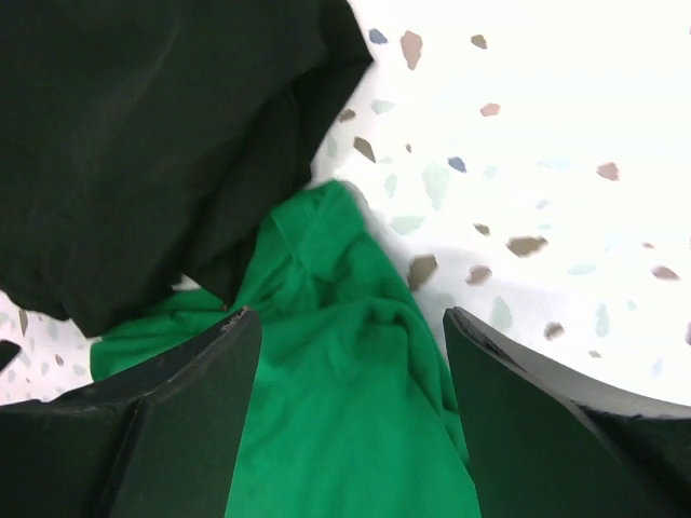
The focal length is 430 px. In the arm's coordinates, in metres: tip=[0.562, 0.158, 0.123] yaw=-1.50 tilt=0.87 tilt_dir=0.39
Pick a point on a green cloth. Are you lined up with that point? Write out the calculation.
Green cloth: pixel (353, 434)
Going straight down, the gripper lands at: (410, 287)
Error right in the picture: about -0.024 m
Error up in the picture: about -0.076 m
Picture right, in the arm's axes = (cos(yaw), sin(yaw)) = (cos(-1.50), sin(-1.50)) = (0.071, -0.997)
Picture up, in the arm's axes = (-sin(yaw), cos(yaw)) = (0.997, 0.071)
Move = error right * picture right + error up * picture up = -0.024 * (0.071, -0.997) + (-0.076) * (0.997, 0.071) = (-0.077, 0.019) m
Target = tip + move = (0.562, 0.158) + (-0.077, 0.019) = (0.485, 0.177) m
Length of the move = sqrt((-0.077)^2 + 0.019^2) = 0.079 m
Lined up (within 0.02 m)? 0.079 >= 0.02, so no
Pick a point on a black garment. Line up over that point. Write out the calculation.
Black garment: pixel (162, 121)
Going straight down, the gripper lands at: (410, 287)
Error right in the picture: about -0.110 m
Error up in the picture: about 0.085 m
Picture right, in the arm's axes = (cos(yaw), sin(yaw)) = (cos(-1.50), sin(-1.50)) = (0.071, -0.997)
Picture up, in the arm's axes = (-sin(yaw), cos(yaw)) = (0.997, 0.071)
Move = error right * picture right + error up * picture up = -0.110 * (0.071, -0.997) + 0.085 * (0.997, 0.071) = (0.077, 0.116) m
Target = tip + move = (0.562, 0.158) + (0.077, 0.116) = (0.639, 0.274) m
Length of the move = sqrt(0.077^2 + 0.116^2) = 0.139 m
Lined up before the move (within 0.02 m)? 0.139 >= 0.02, so no
